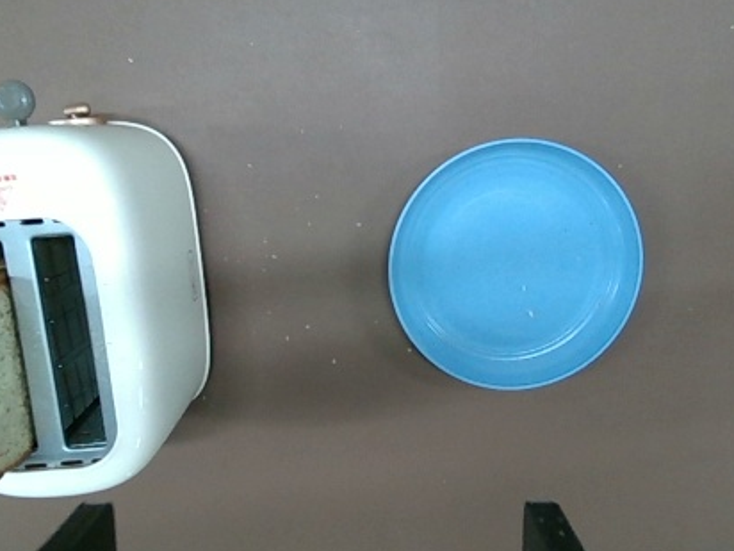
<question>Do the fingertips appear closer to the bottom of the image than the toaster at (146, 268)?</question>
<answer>yes</answer>
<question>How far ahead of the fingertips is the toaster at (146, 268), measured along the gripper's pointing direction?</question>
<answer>26.0 cm</answer>
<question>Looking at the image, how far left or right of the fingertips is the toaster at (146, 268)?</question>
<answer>left 12.4 cm</answer>
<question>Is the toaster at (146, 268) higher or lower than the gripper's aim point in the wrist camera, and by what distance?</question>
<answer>up 3.2 cm</answer>
